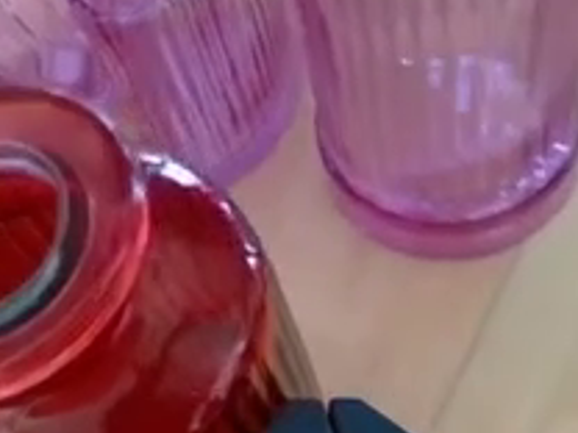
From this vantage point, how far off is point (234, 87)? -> 21.9 centimeters
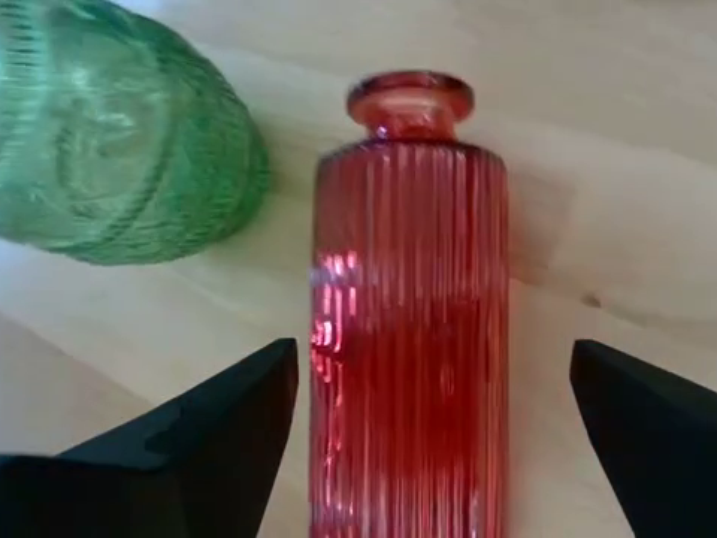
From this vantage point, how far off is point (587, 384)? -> 9.5 centimeters
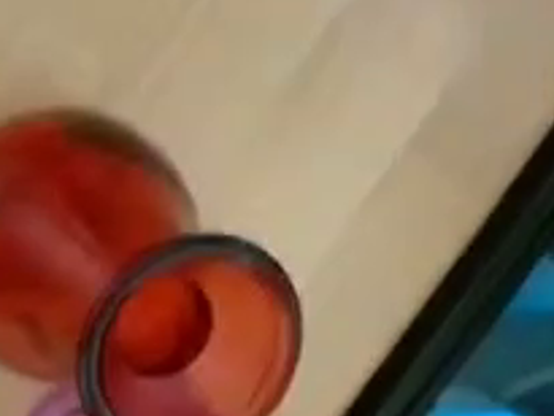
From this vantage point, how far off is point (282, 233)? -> 28.3 centimeters
